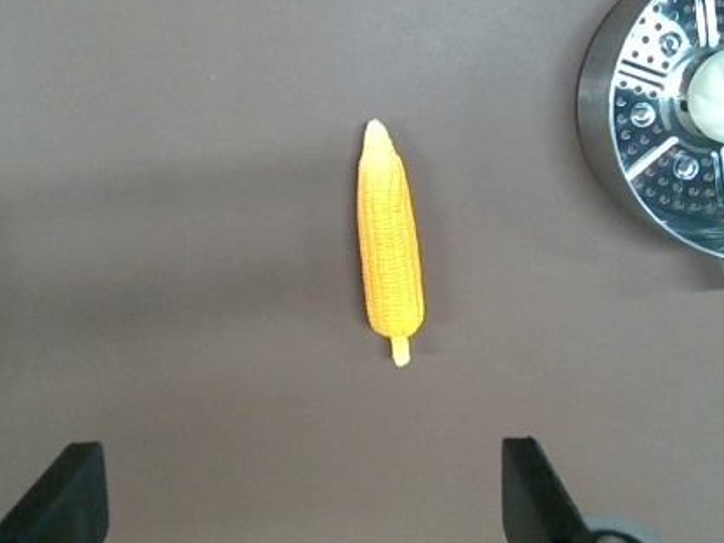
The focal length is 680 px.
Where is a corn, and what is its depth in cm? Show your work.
Location: (387, 223)
Edge pixels: (375, 120), (401, 366)
Size in pixels = sqrt((401 - 375)^2 + (366 - 120)^2) = 247 px
Real size ≈ 21.7 cm
Depth = focal length * real size / size in pixels = 680 * 21.7 / 247 = 59.7 cm
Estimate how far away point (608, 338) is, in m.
0.603
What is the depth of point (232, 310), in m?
0.605
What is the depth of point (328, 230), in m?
0.590
